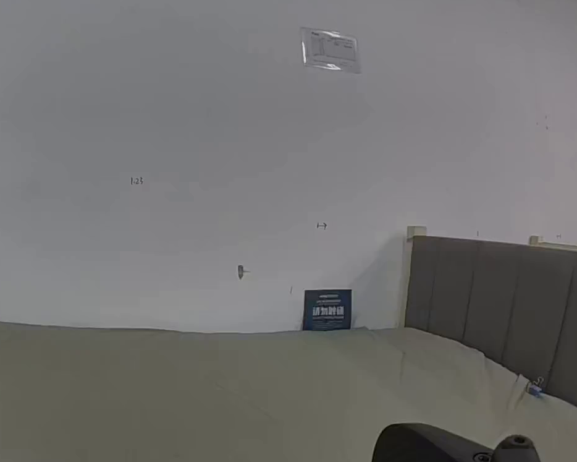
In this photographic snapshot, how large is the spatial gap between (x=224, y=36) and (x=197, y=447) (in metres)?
1.169

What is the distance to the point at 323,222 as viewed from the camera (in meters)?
1.180

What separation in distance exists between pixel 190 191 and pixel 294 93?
483mm

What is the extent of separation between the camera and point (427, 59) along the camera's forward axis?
4.260ft

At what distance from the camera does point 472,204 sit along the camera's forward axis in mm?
1364

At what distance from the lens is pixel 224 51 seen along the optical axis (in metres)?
1.074

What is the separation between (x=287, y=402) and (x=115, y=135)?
0.904 m

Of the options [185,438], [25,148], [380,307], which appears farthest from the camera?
[380,307]

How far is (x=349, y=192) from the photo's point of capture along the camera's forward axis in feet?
3.955

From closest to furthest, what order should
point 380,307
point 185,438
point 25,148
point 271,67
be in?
point 185,438
point 25,148
point 271,67
point 380,307

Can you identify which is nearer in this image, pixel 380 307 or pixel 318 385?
pixel 318 385

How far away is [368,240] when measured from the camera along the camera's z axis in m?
1.230

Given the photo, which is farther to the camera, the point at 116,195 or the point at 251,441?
the point at 116,195

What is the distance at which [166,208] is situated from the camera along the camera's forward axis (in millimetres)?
1031

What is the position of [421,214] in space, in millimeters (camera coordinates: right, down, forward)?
(503, -65, 1290)

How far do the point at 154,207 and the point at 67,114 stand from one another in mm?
429

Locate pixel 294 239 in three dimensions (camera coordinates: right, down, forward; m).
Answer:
(0.022, 0.026, 1.153)

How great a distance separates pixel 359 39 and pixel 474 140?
61.7 centimetres

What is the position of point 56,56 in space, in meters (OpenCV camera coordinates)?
(-0.731, -0.617, 0.907)

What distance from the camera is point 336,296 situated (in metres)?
1.201

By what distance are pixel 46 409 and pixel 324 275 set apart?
923 millimetres

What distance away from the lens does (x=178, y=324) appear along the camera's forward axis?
104.5cm

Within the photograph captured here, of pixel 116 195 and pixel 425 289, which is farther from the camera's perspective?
pixel 425 289
